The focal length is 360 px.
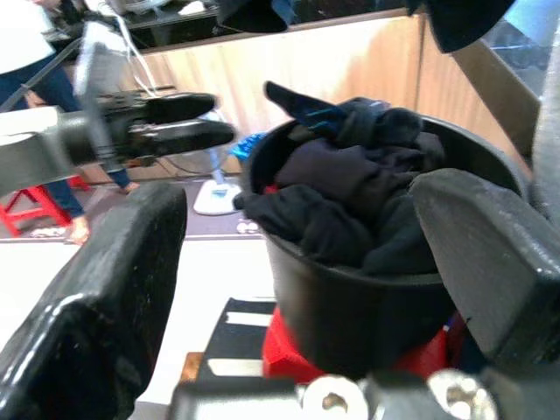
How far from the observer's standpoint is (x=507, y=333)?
6.6 cm

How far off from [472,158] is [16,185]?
0.44 metres

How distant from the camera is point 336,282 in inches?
10.47

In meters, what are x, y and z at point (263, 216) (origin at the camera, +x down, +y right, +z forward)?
(0.014, -0.012, 0.309)

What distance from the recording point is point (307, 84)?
119.4 cm

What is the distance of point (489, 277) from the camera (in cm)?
7.0

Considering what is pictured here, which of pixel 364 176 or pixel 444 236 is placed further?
pixel 364 176

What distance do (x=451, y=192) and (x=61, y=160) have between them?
303mm

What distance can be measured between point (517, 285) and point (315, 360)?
0.42 meters

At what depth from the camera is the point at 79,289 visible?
57 mm

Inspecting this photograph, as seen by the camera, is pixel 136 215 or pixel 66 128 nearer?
pixel 136 215

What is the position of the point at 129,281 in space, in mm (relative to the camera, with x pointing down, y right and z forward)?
(14, -26, 61)

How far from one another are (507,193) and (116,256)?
0.08m

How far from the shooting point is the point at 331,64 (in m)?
1.13

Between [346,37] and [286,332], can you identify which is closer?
[286,332]

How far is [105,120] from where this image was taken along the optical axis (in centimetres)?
27.6

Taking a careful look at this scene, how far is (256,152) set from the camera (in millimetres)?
405

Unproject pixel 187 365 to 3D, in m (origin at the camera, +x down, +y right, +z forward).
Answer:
(0.437, -0.237, 0.925)

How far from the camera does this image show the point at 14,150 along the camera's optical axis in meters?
0.27

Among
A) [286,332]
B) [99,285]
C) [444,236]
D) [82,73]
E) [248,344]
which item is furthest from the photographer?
[248,344]

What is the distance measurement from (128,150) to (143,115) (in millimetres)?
45

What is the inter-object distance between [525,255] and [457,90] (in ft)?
2.78

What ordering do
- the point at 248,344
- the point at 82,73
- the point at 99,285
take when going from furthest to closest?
the point at 248,344
the point at 82,73
the point at 99,285
